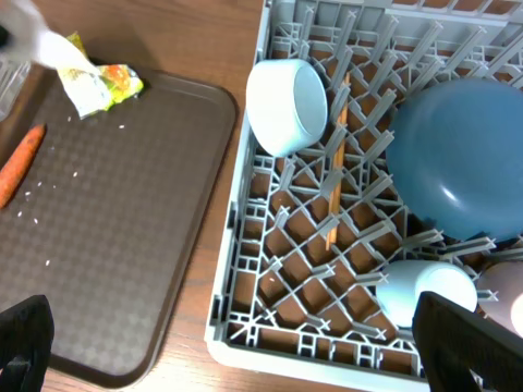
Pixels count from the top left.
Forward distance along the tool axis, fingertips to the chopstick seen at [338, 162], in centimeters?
Approx. 34.8 cm.

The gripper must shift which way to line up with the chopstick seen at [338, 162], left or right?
It's right for the chopstick seen at [338, 162].

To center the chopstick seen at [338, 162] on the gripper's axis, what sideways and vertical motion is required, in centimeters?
Move the gripper 12.8 cm right and 7.6 cm down.

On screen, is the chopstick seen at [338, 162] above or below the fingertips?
In the photo, the chopstick seen at [338, 162] is above the fingertips.

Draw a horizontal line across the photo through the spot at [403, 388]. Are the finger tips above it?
Yes.

